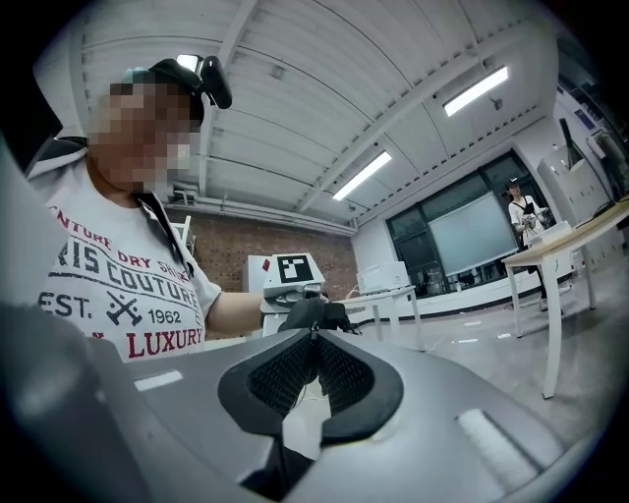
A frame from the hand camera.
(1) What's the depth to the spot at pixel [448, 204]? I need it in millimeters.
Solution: 2492 millimeters from the camera.
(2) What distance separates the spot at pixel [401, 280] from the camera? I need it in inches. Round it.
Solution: That's 52 inches.
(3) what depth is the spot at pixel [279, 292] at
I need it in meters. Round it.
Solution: About 0.20 meters from the camera.
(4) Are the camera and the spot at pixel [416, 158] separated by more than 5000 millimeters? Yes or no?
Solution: no
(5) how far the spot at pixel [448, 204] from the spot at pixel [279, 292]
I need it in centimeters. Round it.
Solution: I'd say 389 centimeters.
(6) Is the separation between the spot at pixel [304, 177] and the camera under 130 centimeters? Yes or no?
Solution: no
